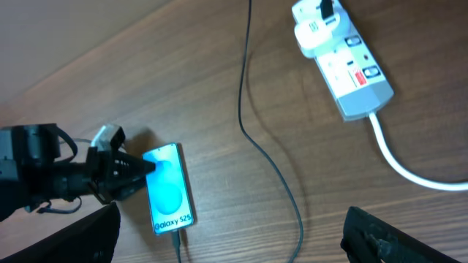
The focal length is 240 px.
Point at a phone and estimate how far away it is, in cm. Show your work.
Pixel: (166, 185)
Opposite edges: (158, 148), (174, 229)
Span in pixels = √((174 − 158)² + (229 − 148)²) = 83 px
Physical span ≈ 14.4 cm
Distance from the camera = focal length × physical span / span in pixels = 240 × 14.4 / 83 = 41.6 cm
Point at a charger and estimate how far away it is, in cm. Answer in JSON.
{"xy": [330, 42], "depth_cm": 31.7}
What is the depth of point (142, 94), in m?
0.501
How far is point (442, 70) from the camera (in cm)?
29.6
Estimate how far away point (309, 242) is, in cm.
31.0
